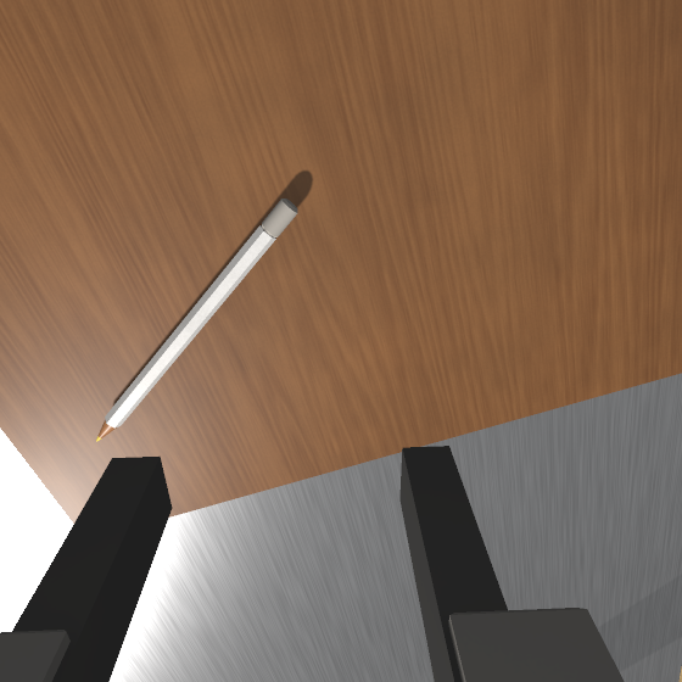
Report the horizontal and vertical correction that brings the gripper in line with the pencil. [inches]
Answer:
left 1.5, up 0.1
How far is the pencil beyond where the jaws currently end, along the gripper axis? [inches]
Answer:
3.5
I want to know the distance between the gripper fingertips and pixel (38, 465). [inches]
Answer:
6.7
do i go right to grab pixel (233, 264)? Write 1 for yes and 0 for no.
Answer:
0
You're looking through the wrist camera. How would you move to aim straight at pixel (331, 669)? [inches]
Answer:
right 0.4, down 9.9
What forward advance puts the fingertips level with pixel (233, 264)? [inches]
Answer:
3.6
